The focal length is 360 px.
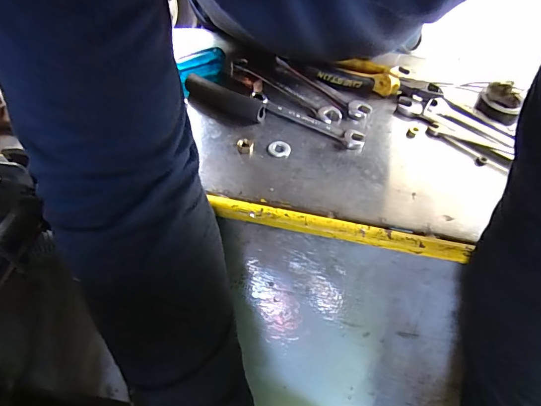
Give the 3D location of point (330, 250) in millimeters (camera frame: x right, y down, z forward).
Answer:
(54, 43, 321)

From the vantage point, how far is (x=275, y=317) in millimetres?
332

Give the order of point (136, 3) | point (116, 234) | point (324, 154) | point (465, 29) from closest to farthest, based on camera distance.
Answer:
1. point (136, 3)
2. point (116, 234)
3. point (324, 154)
4. point (465, 29)

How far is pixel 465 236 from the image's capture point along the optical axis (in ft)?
0.998

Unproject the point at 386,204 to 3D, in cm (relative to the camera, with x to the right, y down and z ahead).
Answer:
(10.4, 0.1, 32.0)

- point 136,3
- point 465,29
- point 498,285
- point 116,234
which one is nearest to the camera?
point 136,3

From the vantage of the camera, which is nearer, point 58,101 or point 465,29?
point 58,101

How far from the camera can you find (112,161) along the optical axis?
0.198 m

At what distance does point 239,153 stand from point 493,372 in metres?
0.270

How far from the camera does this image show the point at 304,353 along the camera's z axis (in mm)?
339

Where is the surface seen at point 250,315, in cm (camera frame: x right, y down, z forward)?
(-1.9, 10.4, 33.1)

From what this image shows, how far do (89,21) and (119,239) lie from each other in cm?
11.8

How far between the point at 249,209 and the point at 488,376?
218 millimetres

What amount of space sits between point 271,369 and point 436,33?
0.540 meters

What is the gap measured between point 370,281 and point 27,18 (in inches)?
11.79

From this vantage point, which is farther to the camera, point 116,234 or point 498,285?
point 498,285

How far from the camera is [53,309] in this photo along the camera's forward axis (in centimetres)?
35.8

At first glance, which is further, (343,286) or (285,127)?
(285,127)

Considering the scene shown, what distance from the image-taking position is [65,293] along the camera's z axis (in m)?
0.350

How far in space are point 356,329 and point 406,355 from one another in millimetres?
54

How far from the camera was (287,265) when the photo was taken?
325 millimetres

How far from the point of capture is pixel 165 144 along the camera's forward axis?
0.701 feet

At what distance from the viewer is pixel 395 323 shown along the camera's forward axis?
329 mm
